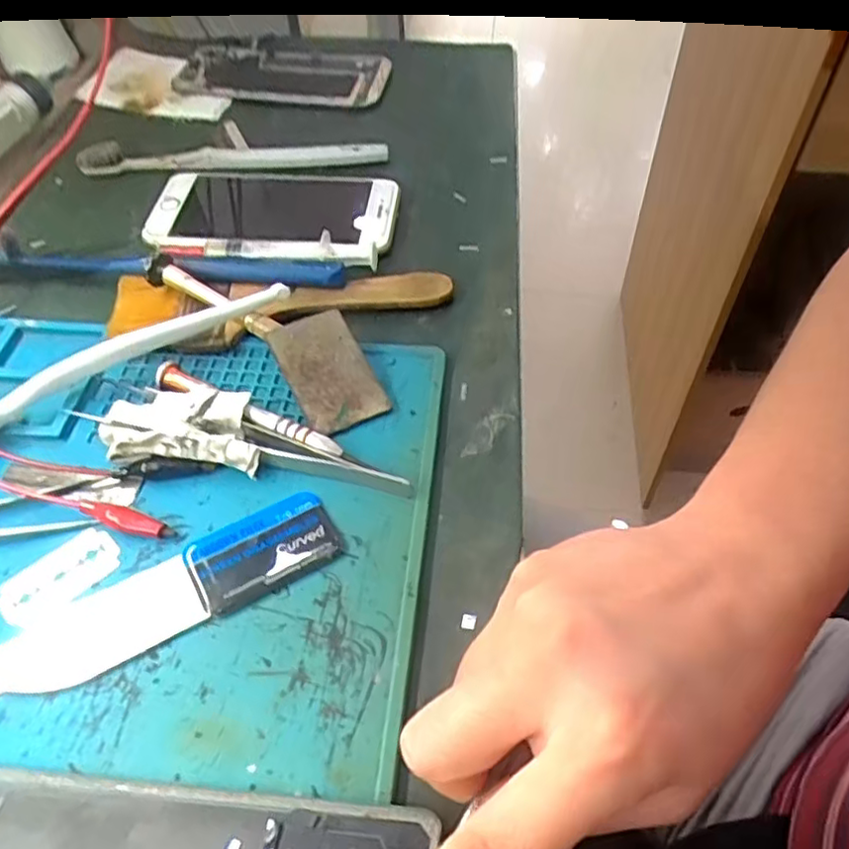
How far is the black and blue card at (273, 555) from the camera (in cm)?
25.2
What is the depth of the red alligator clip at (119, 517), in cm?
25.6
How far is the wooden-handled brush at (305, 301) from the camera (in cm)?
32.4
